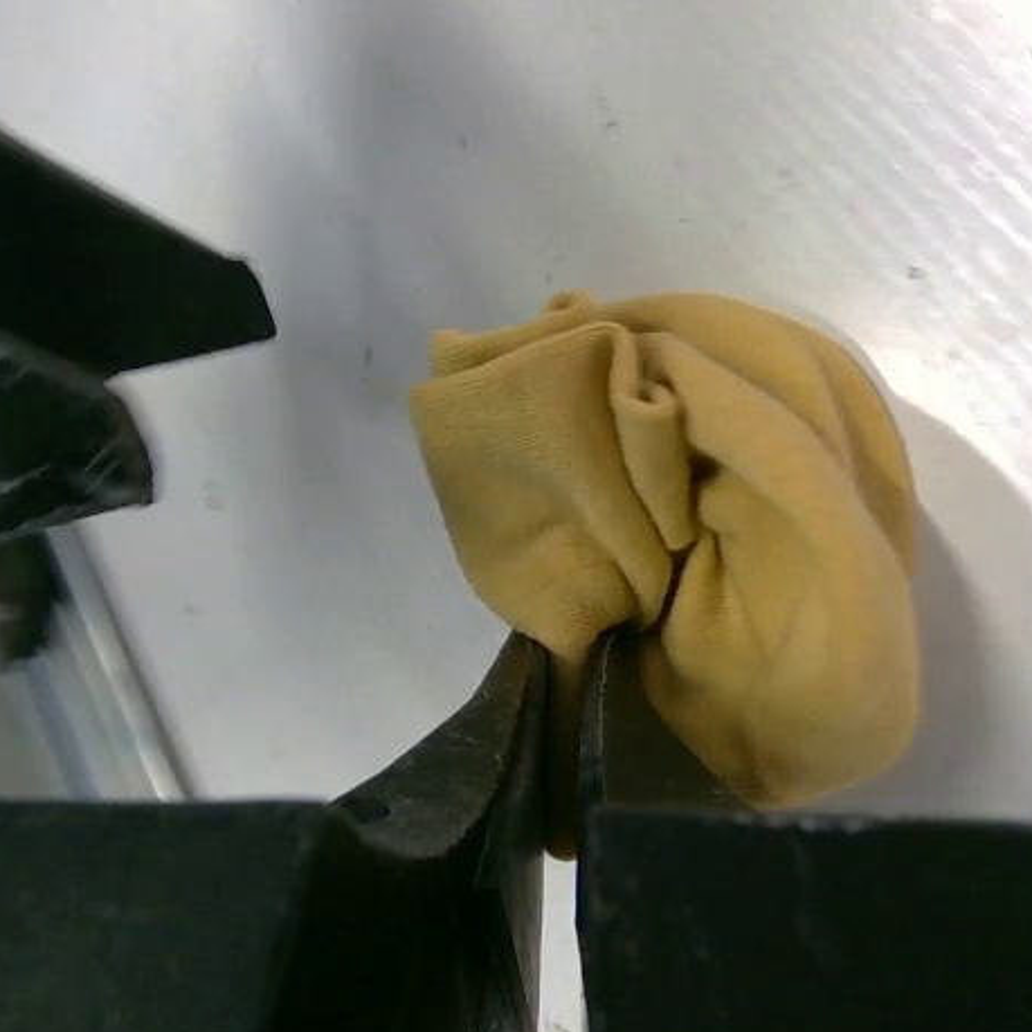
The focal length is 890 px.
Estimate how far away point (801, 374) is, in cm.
11.7
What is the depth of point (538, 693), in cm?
11.0
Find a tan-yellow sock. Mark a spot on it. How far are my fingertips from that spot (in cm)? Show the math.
Where the fingertips would meet: at (575, 645), depth ≈ 14.9 cm
Tan-yellow sock: at (704, 518), depth ≈ 12.1 cm
Forward = object depth - fingertip depth = 12.1 - 14.9 = -2.8 cm
Right of the fingertips ≈ 1.9 cm
Down from the fingertips ≈ -2.1 cm
Straight-line distance = sqrt(forward^2 + right^2 + down^2) = sqrt((-2.8)^2 + 1.9^2 + (-2.1)^2) = 4.0 cm
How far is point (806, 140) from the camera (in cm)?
12.3
